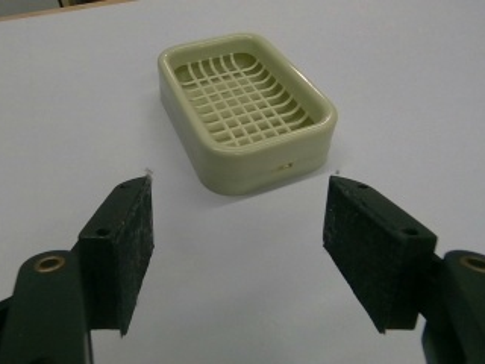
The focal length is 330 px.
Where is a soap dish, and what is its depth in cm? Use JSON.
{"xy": [247, 114], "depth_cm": 21.4}
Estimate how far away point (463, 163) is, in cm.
20.6
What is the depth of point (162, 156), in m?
0.22
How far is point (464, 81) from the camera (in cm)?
26.2
